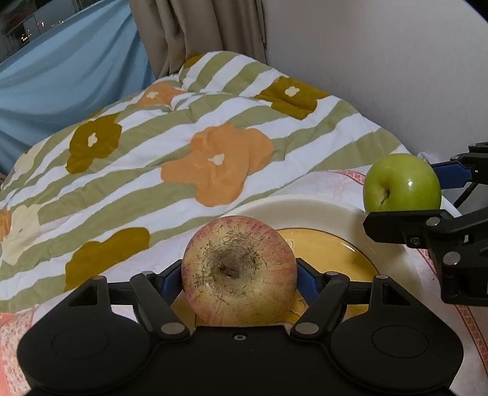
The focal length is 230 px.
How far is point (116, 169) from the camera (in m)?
0.56
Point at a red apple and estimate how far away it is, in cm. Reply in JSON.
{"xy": [238, 266], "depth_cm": 11.6}
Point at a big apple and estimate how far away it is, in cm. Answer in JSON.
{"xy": [400, 182], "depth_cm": 10.5}
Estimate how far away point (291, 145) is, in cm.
53.6
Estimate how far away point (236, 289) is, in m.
0.11
